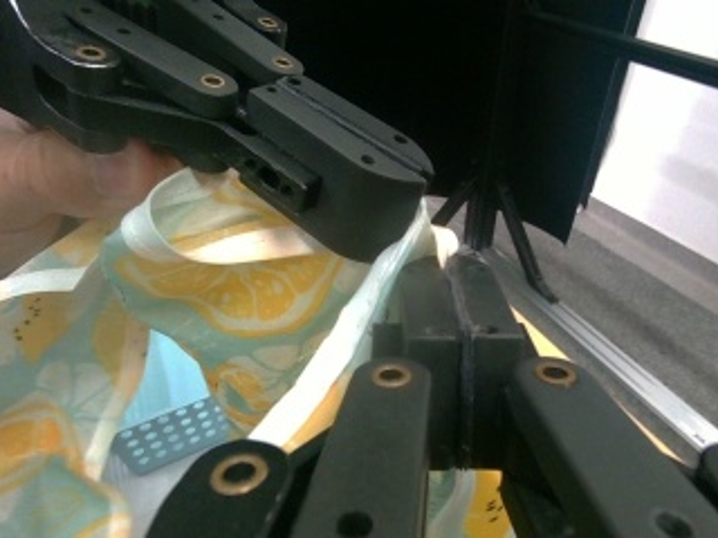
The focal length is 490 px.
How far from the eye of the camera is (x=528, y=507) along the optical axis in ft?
0.213

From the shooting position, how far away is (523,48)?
1.318 m

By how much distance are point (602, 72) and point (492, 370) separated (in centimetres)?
131.3

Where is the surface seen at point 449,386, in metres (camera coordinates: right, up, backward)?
(0.015, -0.020, -0.080)

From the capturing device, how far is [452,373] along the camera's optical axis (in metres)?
0.080

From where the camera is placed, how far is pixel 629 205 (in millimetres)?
1713

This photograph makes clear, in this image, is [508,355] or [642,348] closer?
[508,355]

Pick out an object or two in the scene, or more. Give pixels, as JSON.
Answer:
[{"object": "cloth", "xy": [151, 326]}]

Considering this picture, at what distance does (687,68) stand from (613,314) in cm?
76.8

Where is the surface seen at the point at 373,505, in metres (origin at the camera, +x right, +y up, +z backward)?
(0.002, -0.024, -0.049)

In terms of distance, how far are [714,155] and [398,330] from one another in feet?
5.616

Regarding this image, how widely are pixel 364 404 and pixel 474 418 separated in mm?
23

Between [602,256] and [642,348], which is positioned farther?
[602,256]

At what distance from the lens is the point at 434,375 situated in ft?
0.262

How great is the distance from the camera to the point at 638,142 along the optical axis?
158.9 cm

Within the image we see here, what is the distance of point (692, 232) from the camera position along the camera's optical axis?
60.31 inches

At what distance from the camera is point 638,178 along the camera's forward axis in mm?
1643

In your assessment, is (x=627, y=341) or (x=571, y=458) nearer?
(x=571, y=458)
